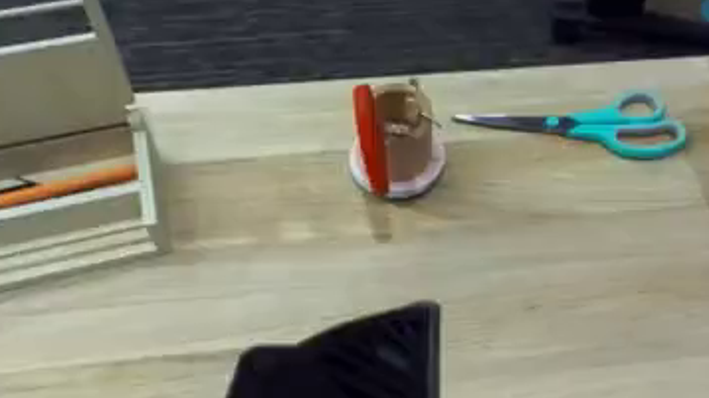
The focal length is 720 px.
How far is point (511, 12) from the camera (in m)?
2.063
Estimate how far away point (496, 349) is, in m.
0.536
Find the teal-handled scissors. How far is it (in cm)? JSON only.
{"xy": [642, 135], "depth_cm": 65.4}
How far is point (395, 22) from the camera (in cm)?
202.3
